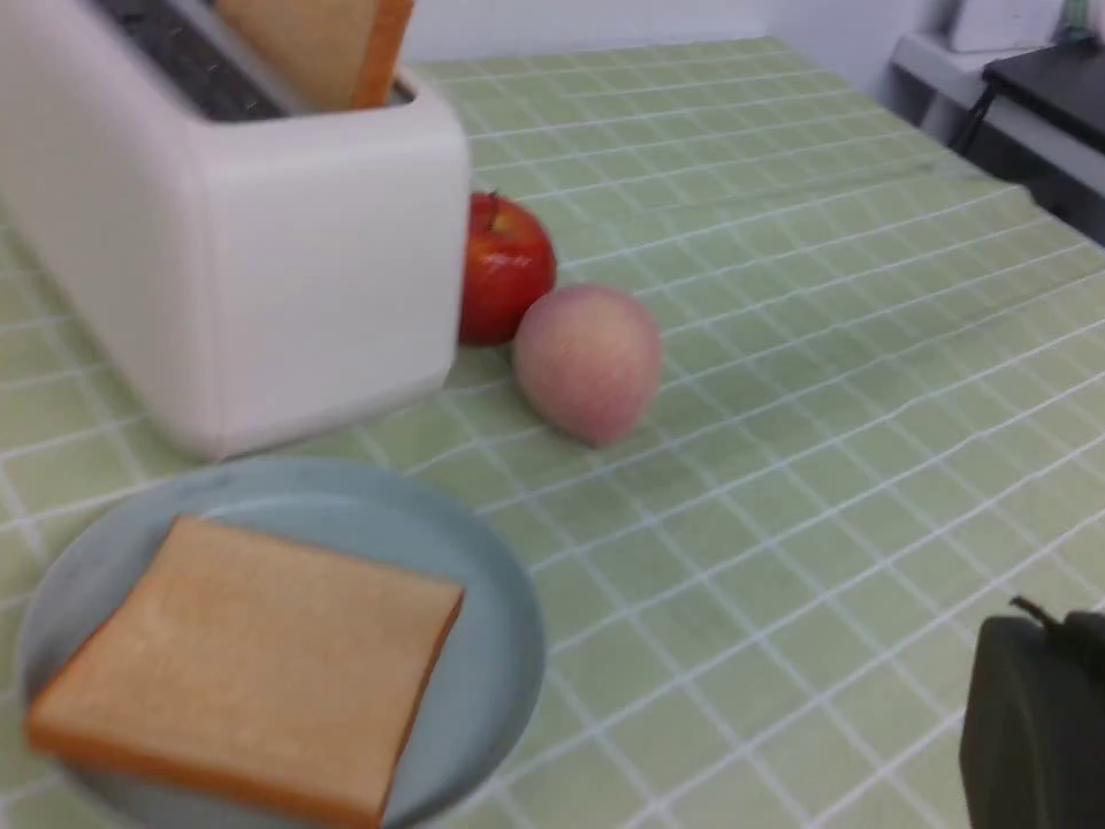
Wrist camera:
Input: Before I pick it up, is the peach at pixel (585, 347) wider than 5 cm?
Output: Yes.
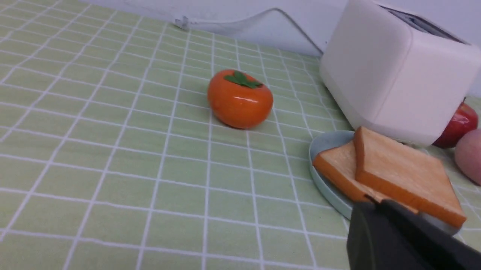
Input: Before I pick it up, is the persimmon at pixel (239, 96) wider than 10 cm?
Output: No.
